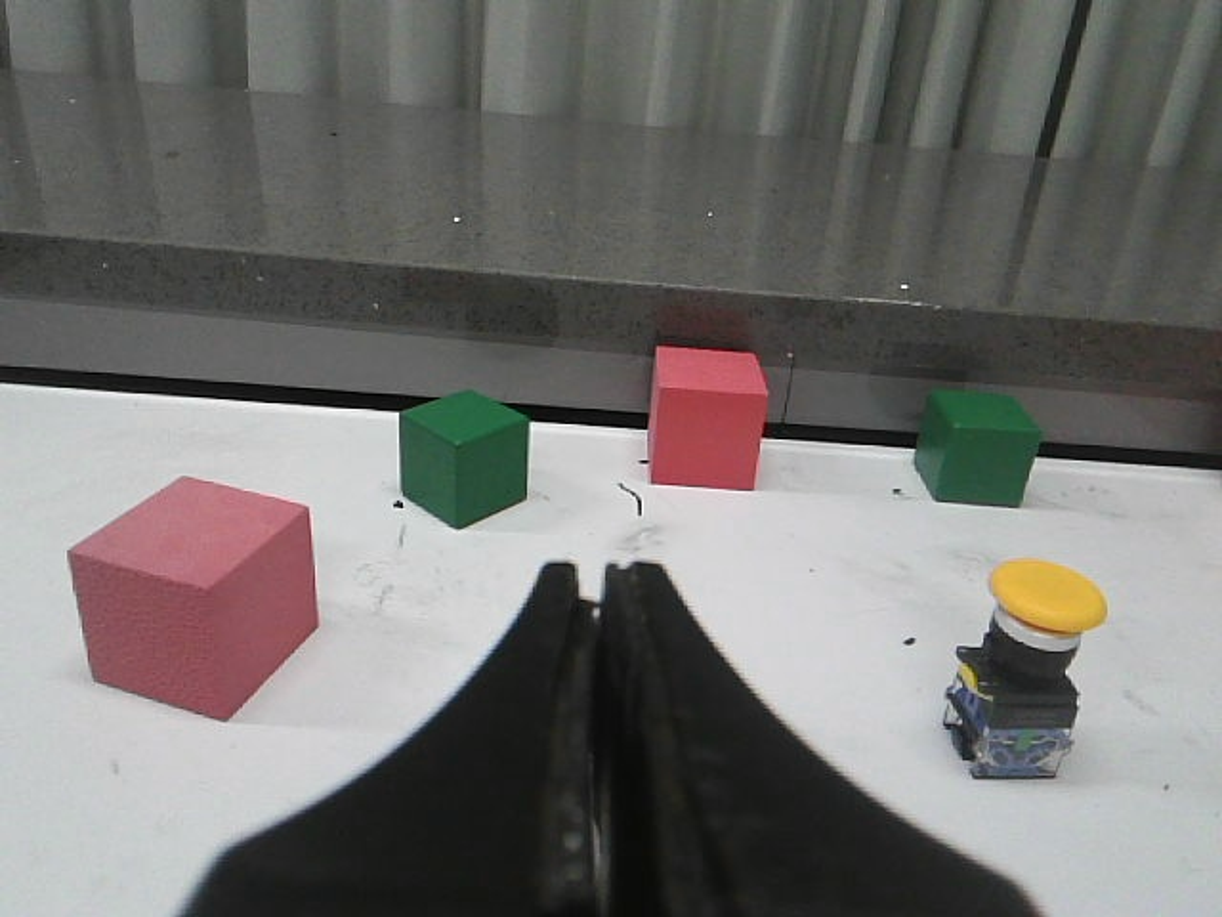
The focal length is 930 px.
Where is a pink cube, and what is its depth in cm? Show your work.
Position in the image: (197, 600)
Edge pixels: (70, 564), (316, 625)
Apparent span = √((316 − 70)² + (625 − 564)²) = 253 px
Real span ≈ 9.4 cm
Distance = focal length × real span ÷ apparent span = 930 × 9.4 ÷ 253 = 34.6 cm
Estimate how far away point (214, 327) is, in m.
0.57
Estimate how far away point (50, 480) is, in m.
0.48
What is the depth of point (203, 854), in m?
0.29
